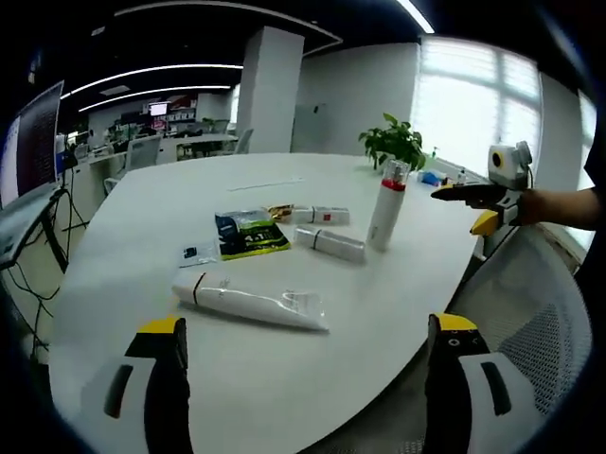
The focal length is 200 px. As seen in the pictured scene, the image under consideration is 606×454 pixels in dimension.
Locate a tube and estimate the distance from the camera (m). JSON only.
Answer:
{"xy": [248, 300], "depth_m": 0.204}

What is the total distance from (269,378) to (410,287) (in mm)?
247

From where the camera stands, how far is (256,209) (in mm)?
452

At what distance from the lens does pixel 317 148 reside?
140.63 inches

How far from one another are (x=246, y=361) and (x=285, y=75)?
138.39 inches

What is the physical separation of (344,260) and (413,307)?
13.9 centimetres

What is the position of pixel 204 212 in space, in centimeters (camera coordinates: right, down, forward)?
(-23.7, -3.2, 41.8)

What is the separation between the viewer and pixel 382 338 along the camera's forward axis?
19.8 cm

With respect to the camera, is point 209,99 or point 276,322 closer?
point 276,322

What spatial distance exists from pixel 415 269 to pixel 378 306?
133 millimetres

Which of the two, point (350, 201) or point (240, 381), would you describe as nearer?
point (240, 381)

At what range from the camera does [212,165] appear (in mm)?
807

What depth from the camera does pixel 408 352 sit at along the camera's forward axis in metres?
0.178

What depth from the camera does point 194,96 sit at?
14.773 feet

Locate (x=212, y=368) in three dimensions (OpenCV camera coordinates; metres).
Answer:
(-0.092, 0.139, 0.143)

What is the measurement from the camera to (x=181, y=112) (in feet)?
14.153

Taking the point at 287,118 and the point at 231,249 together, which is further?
the point at 287,118

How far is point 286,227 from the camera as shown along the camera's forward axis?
40.2cm
